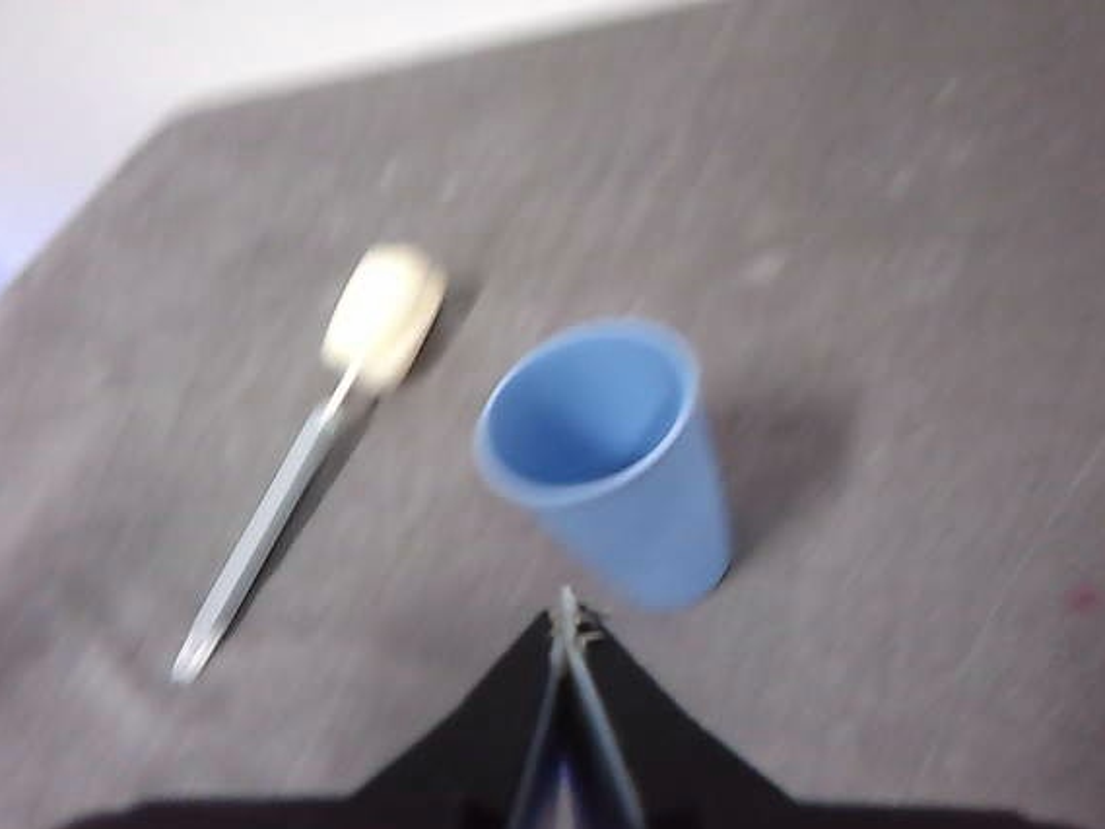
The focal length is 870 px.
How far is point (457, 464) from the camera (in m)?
0.48
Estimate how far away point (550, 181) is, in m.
0.61
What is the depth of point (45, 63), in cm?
95.7
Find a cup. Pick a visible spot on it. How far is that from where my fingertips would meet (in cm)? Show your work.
Where the fingertips would meet: at (566, 632), depth ≈ 13.4 cm
Cup: at (593, 435), depth ≈ 37.5 cm
Forward = object depth − fingertip depth = 37.5 − 13.4 = 24.1 cm
Right of the fingertips ≈ 1.1 cm
Down from the fingertips ≈ -3.8 cm
Total distance = √(forward² + right² + down²) = √(24.1² + 1.1² + (-3.8)²) = 24.4 cm
